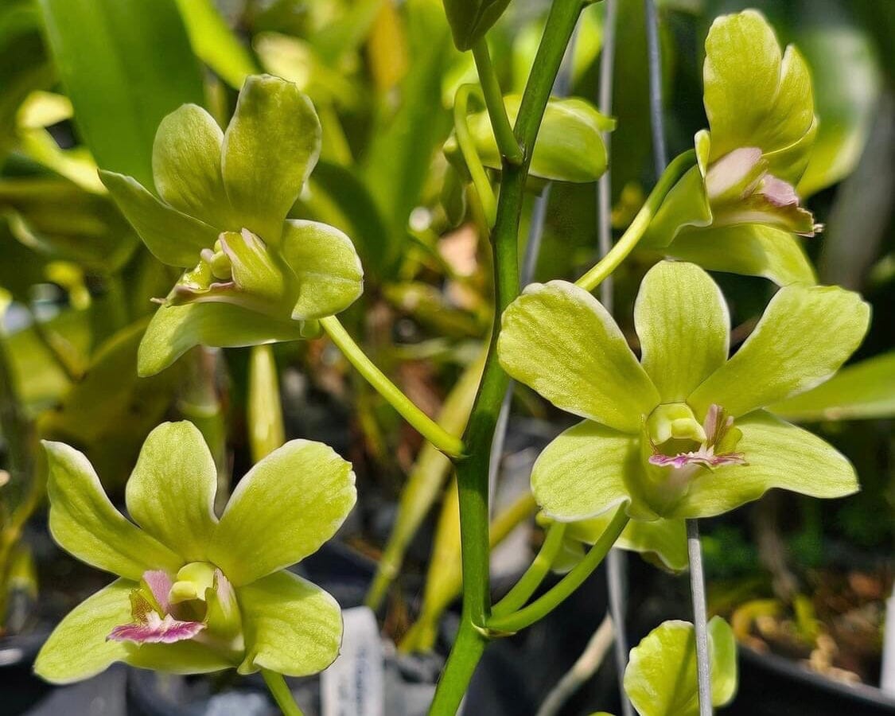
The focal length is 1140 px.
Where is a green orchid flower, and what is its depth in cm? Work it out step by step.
Location: (678, 395)
Edges: (516, 379), (846, 358)
Size in the image = sqrt((846 - 516)^2 + (379 - 358)^2) = 331 px
Physical size: about 5.6 cm
Depth = focal length * physical size / size in the image = 1140 * 5.6 / 331 = 19.3 cm
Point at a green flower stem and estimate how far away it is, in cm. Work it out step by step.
Location: (564, 584)
Edges: (494, 632), (627, 523)
Size in the image = sqrt((627 - 494)^2 + (632 - 523)^2) = 172 px
Physical size: about 3.0 cm
Depth = focal length * physical size / size in the image = 1140 * 3.0 / 172 = 19.9 cm
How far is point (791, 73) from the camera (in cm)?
20.5
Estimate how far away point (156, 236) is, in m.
0.213
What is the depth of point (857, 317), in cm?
18.9
